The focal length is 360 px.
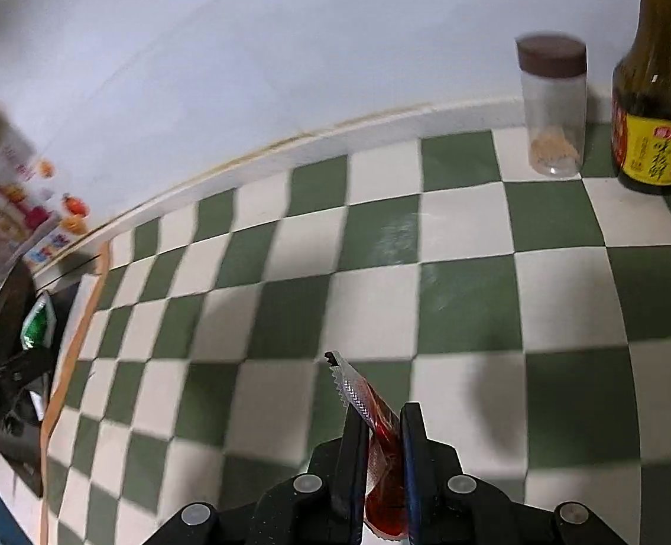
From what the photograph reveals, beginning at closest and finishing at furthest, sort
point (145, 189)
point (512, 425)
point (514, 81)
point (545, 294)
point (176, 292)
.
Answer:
1. point (512, 425)
2. point (545, 294)
3. point (514, 81)
4. point (176, 292)
5. point (145, 189)

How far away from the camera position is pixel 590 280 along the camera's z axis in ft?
0.730

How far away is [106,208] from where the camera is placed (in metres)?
0.542

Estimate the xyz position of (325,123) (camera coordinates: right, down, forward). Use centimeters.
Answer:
(-1.5, -16.9, 39.2)

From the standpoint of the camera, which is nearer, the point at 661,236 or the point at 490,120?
the point at 661,236

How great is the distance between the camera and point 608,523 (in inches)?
5.14

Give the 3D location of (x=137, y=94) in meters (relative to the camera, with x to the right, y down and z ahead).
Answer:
(-0.245, -0.221, 0.360)

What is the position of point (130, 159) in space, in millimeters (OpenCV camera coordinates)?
(-297, -168, 450)

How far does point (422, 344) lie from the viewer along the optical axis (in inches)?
9.95

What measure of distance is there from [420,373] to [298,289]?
142 millimetres

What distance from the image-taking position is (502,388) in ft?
0.691

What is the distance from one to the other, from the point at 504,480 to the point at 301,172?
1.256 feet

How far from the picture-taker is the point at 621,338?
0.622 feet

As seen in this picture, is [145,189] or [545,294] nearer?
[545,294]

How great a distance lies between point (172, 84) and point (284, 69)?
5.30 inches

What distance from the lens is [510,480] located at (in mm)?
175

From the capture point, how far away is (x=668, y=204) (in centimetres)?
22.1

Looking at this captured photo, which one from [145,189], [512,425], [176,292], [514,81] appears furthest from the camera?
[145,189]

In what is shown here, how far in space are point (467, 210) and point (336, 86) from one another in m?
0.188

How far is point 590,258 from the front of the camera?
0.232m

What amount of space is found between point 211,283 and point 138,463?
21.4 cm

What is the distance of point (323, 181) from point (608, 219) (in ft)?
0.965

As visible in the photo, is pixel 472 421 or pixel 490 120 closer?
pixel 472 421
